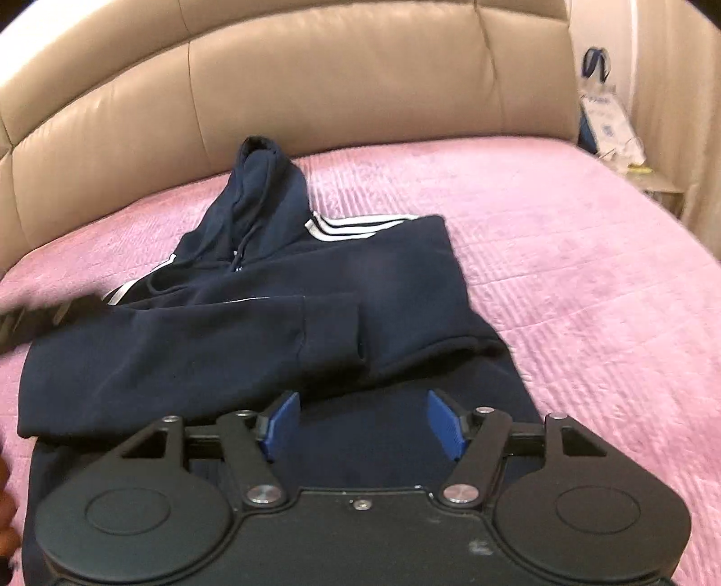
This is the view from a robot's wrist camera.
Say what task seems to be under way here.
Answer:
A dark hooded top seems to be being folded on a bed.
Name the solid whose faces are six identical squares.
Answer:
A cube
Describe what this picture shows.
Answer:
A partly folded navy hooded top with white stripes lies on a pink-covered bed with a padded beige headboard, with a black gripper with blue parts in the foreground.
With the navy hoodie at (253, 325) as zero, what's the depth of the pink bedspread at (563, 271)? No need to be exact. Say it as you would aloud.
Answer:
twelve centimetres
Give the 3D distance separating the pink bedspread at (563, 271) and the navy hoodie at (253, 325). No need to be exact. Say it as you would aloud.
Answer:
thirty-two centimetres
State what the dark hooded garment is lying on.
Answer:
The dark hooded garment is lying on a pink bedspread.
